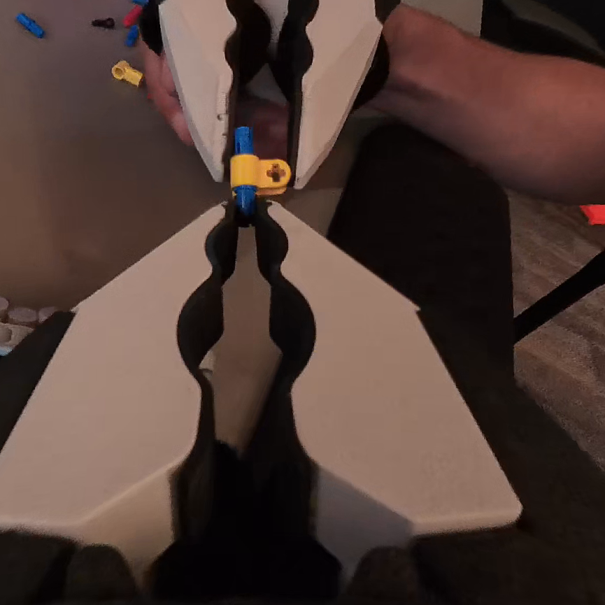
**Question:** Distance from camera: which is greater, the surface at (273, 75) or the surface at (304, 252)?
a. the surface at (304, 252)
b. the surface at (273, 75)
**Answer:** b

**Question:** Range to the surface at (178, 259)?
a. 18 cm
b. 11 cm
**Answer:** b

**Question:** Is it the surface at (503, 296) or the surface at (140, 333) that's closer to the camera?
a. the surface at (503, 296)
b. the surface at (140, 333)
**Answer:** b

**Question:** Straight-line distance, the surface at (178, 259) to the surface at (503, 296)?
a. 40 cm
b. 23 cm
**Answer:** b

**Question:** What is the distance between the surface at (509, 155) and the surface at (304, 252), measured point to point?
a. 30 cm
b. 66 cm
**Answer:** a

